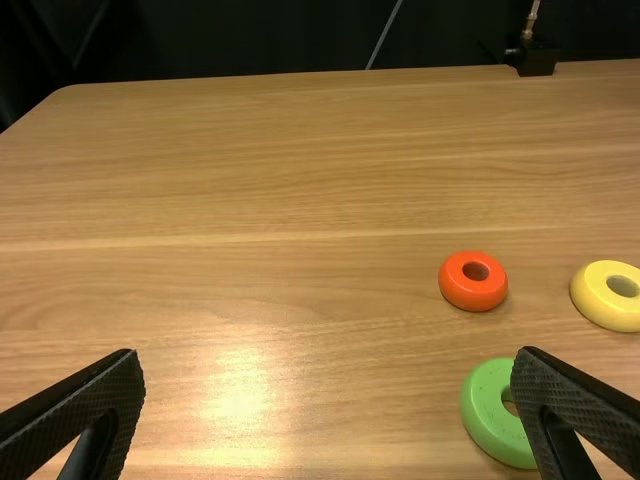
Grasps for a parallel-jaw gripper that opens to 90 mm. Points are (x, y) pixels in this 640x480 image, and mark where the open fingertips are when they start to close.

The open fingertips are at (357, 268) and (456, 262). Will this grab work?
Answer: No

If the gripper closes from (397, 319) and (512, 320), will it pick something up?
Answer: No

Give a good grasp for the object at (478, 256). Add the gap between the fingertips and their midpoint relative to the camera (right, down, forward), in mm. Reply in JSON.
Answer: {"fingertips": [[422, 273], [521, 305]], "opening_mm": 65, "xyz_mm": [98, 34, 260]}

